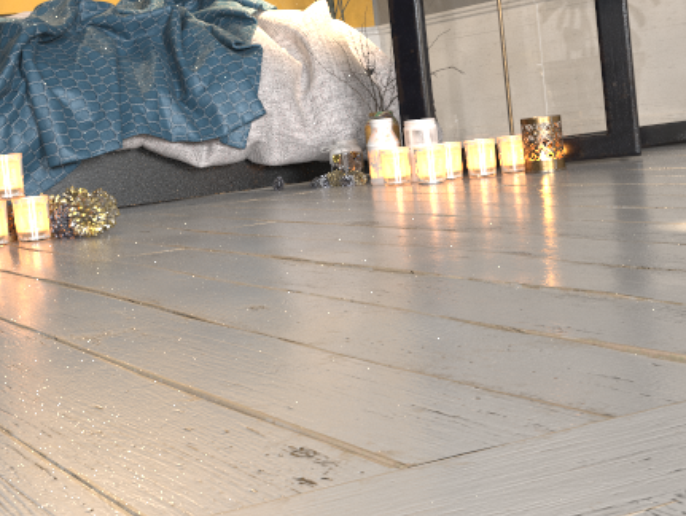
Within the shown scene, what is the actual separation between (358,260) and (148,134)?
6.86ft

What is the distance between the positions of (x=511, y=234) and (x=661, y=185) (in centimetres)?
75

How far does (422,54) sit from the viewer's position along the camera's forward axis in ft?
12.6

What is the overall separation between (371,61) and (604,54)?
0.93 metres

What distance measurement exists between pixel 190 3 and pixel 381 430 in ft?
12.5

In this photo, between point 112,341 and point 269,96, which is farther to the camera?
point 269,96

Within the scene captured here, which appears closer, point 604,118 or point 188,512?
point 188,512

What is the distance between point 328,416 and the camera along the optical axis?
1.01 m

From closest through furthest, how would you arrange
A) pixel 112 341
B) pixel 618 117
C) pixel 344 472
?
1. pixel 344 472
2. pixel 112 341
3. pixel 618 117

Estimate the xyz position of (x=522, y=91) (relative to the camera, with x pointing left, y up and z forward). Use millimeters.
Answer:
(-484, 449, 3787)

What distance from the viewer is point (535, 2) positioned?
3744 millimetres

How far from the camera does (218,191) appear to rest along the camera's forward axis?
419 cm

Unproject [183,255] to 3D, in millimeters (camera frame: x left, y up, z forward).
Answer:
(269, 5, 2378)

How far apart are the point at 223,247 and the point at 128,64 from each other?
180cm

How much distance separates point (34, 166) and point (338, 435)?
3.05m

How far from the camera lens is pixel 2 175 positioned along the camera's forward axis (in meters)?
3.01

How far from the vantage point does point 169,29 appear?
4.12 metres

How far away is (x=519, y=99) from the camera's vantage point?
3.79 meters

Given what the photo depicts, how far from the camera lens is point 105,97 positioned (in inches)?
154

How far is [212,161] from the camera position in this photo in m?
4.06

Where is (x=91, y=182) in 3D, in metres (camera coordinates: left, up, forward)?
(0.72, 0.22, 4.01)

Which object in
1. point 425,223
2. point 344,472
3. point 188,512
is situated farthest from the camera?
point 425,223

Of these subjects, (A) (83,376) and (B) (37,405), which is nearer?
(B) (37,405)
